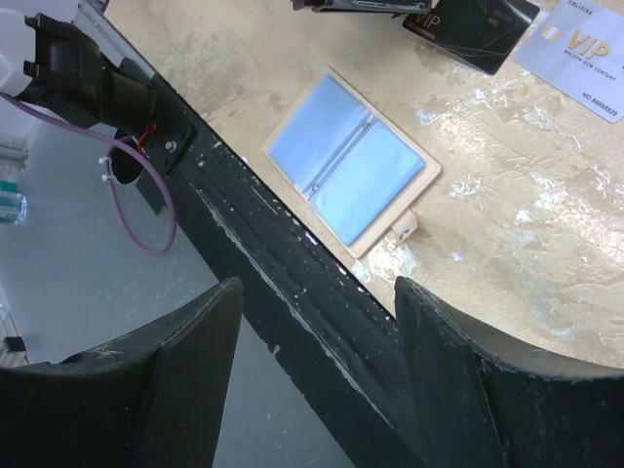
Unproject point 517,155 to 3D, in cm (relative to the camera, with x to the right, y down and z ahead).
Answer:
(14.2, -6.1, 27.3)

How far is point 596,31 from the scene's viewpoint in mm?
253

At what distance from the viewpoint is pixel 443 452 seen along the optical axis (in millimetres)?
92

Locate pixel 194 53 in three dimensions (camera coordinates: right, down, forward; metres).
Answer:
(-0.154, -0.229, 0.467)

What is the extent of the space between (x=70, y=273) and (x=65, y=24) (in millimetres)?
352

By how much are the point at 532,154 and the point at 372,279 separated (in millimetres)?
153

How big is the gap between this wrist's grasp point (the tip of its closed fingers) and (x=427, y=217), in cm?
18.3

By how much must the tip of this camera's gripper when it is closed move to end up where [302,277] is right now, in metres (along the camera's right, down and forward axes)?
(-0.015, 0.017, 0.211)

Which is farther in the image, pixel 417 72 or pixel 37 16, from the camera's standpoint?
pixel 37 16

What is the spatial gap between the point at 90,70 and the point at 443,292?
40.6 cm

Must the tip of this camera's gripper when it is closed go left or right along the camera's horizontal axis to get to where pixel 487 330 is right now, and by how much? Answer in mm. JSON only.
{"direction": "right", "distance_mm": 42}

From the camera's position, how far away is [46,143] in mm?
645

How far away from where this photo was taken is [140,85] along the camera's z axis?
0.466 m

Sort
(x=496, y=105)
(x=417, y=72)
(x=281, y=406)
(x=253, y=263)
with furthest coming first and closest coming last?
(x=253, y=263)
(x=281, y=406)
(x=417, y=72)
(x=496, y=105)

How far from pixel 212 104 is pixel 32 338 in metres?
0.504

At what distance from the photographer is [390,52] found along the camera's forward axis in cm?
33.0

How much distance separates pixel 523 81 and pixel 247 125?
26.5cm

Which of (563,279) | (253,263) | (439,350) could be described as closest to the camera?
(439,350)

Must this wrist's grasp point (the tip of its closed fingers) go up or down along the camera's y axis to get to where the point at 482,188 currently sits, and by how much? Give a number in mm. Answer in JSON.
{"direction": "up", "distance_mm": 56}

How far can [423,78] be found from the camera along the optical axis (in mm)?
313

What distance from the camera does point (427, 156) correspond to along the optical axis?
30.6 cm

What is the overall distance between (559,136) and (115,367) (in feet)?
0.967

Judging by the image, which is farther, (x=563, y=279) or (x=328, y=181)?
(x=328, y=181)

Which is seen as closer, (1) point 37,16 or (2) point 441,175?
(2) point 441,175

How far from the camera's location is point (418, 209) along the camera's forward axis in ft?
1.018

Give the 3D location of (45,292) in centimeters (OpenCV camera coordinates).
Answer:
(-44.2, 8.6, 61.1)

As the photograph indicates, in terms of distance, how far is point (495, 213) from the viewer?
27.9 centimetres
